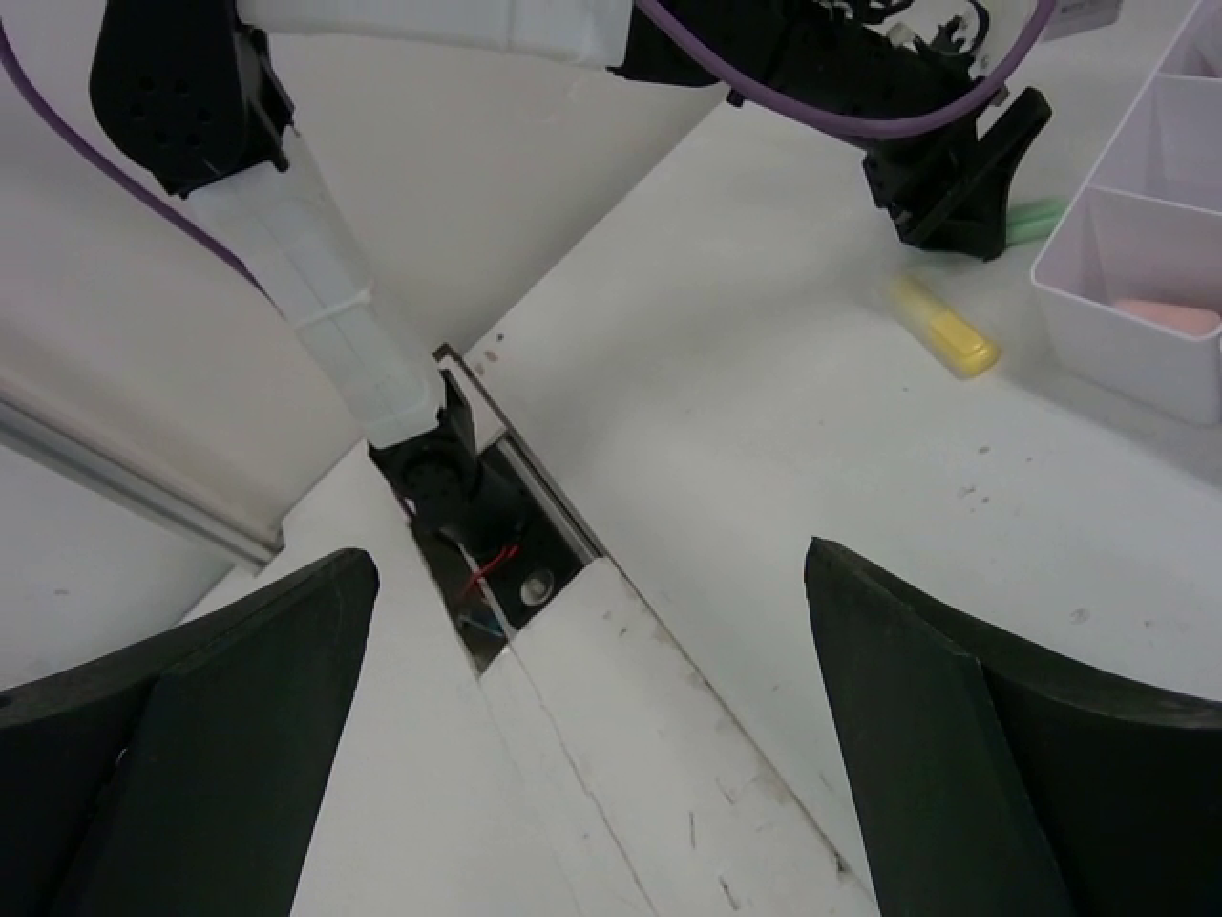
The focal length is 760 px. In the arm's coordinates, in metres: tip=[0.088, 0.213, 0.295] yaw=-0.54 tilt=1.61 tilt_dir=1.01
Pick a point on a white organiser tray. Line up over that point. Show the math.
White organiser tray: at (1138, 234)
Spot straight below the gripper: (958, 872)
Offset right in the image: about 0.180 m
Offset up in the image: about 0.241 m
Image right, in the arm's axes = (cos(yaw), sin(yaw)) = (cos(-0.54), sin(-0.54)) = (0.858, -0.514)
Image up, in the arm's axes = (-sin(yaw), cos(yaw)) = (0.514, 0.858)
Move = offset right * image right + offset up * image up = 0.180 * (0.858, -0.514) + 0.241 * (0.514, 0.858) = (0.278, 0.114) m
New position = tip + move = (0.088, 0.213) + (0.278, 0.114) = (0.366, 0.327) m
Distance to move = sqrt(0.278^2 + 0.114^2) = 0.300 m
Lined up to begin with (within 0.02 m)? 0.300 >= 0.02, so no
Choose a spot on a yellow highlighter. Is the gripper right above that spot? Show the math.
Yellow highlighter: at (965, 352)
Spot straight below the gripper: (958, 872)
Offset right in the image: about 0.090 m
Offset up in the image: about 0.263 m
Image right, in the arm's axes = (cos(yaw), sin(yaw)) = (cos(-0.54), sin(-0.54)) = (0.858, -0.514)
Image up, in the arm's axes = (-sin(yaw), cos(yaw)) = (0.514, 0.858)
Move = offset right * image right + offset up * image up = 0.090 * (0.858, -0.514) + 0.263 * (0.514, 0.858) = (0.212, 0.179) m
New position = tip + move = (0.088, 0.213) + (0.212, 0.179) = (0.300, 0.392) m
Distance to move = sqrt(0.212^2 + 0.179^2) = 0.277 m
Lined up (within 0.02 m)? 0.277 >= 0.02, so no
